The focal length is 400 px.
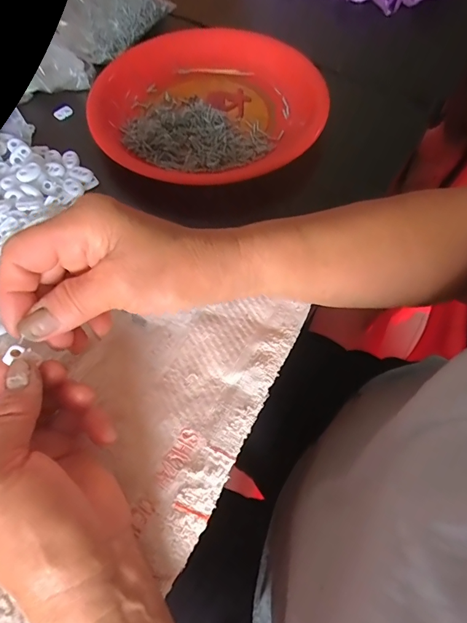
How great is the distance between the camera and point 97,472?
0.730 feet

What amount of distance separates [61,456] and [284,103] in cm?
38.2

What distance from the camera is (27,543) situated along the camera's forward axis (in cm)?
17.1

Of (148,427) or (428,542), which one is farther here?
(148,427)

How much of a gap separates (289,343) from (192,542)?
0.457ft

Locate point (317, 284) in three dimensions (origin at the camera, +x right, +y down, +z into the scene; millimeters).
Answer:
(56, -18, 266)

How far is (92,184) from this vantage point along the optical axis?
0.371m

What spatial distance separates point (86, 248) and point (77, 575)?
14.8 cm

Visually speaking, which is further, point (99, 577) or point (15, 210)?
point (15, 210)

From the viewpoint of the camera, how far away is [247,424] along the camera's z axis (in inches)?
10.18

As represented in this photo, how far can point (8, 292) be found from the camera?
0.208 meters

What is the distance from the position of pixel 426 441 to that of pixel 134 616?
0.172 meters

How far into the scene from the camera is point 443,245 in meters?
0.277

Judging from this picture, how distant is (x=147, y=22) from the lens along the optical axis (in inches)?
18.39

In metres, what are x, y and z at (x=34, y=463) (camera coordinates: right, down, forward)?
(-0.094, 0.072, 0.189)

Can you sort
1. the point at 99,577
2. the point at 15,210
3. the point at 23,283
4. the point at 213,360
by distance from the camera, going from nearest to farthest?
1. the point at 99,577
2. the point at 23,283
3. the point at 213,360
4. the point at 15,210

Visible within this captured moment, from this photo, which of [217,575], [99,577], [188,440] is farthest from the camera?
[217,575]

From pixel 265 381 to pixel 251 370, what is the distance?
0.49 inches

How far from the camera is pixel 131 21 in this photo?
0.451 m

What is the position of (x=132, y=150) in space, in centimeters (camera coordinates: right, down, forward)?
(-9.5, -15.1, 37.7)

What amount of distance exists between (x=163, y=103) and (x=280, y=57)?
0.134 metres

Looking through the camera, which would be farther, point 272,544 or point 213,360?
point 272,544

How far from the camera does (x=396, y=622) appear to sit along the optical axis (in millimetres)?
175
